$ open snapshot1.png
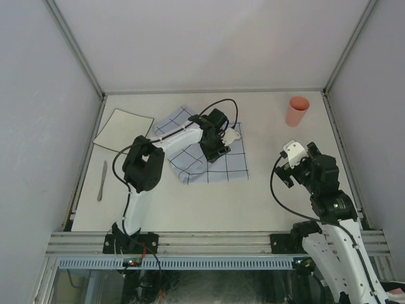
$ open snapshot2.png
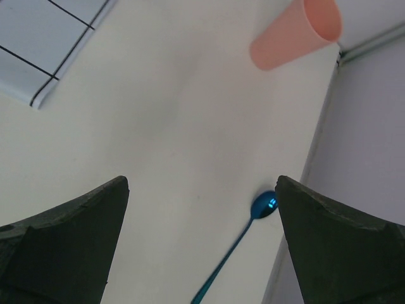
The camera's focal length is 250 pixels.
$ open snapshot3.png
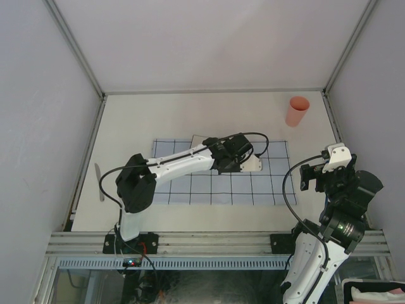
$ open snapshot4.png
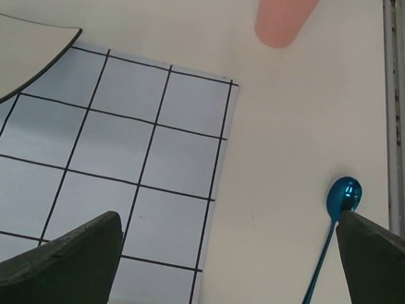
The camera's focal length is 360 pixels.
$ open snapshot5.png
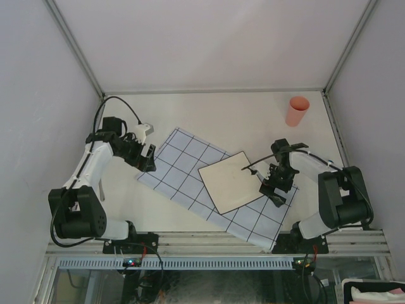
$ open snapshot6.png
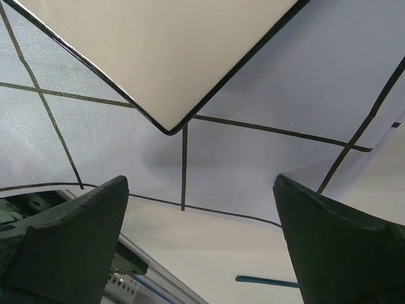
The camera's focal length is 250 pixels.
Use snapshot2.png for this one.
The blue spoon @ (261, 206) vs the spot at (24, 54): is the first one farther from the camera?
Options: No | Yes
Yes
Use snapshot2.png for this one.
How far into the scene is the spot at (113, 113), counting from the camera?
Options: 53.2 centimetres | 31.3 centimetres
31.3 centimetres
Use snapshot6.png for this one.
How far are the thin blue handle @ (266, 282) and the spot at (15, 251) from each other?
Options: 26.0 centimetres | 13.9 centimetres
26.0 centimetres
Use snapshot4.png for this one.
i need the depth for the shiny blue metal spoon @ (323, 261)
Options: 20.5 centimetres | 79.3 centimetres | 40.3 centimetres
40.3 centimetres
